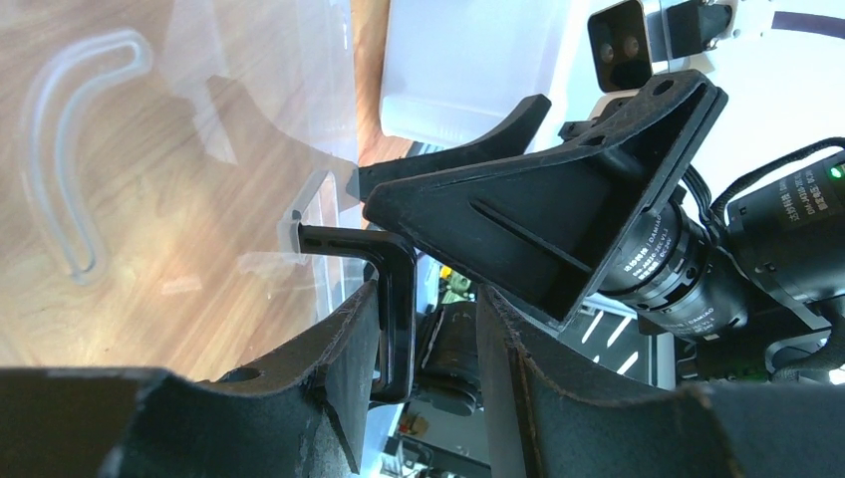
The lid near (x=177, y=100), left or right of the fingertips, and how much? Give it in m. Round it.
That's 0.09 m to the left.
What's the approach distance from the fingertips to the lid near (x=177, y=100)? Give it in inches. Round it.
About 2 in along the axis.
